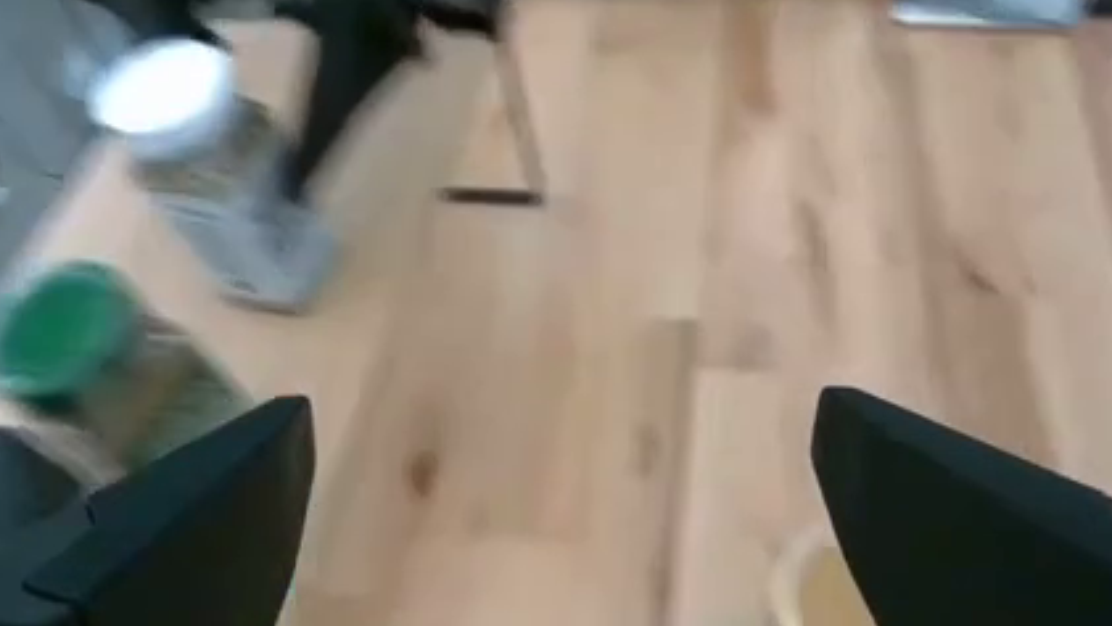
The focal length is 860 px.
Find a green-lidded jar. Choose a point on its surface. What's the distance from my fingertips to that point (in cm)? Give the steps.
Where the fingertips would meet: pixel (572, 440), depth: about 11.0 cm
Green-lidded jar: pixel (91, 360), depth: about 22.9 cm
Ahead = object depth - fingertip depth = 22.9 - 11.0 = 11.9 cm
Right of the fingertips: about -11.8 cm
Down from the fingertips: about 0.0 cm
Total distance = sqrt(ahead^2 + right^2 + down^2) = sqrt(11.9^2 + (-11.8)^2 + 0.0^2) = 16.8 cm
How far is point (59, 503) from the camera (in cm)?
21.2
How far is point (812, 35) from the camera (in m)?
0.622
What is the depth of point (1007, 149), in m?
0.527
